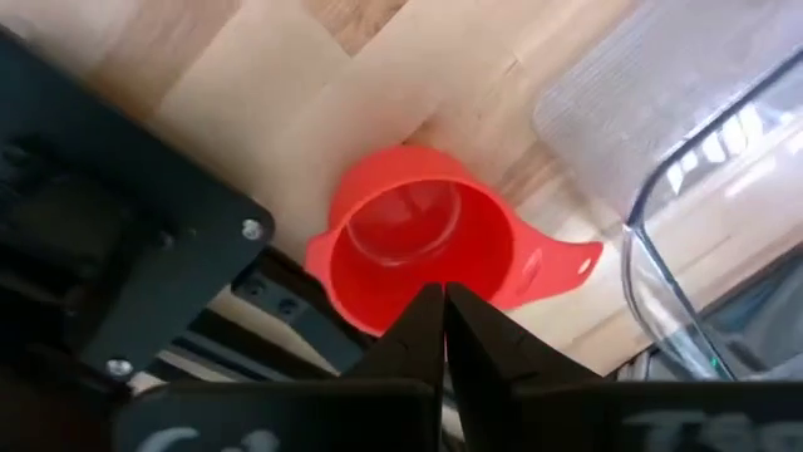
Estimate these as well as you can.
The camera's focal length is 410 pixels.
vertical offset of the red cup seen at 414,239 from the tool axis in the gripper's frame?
1.0 in down
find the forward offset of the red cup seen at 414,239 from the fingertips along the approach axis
Approx. 4.4 in
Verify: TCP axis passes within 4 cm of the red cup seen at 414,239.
Yes
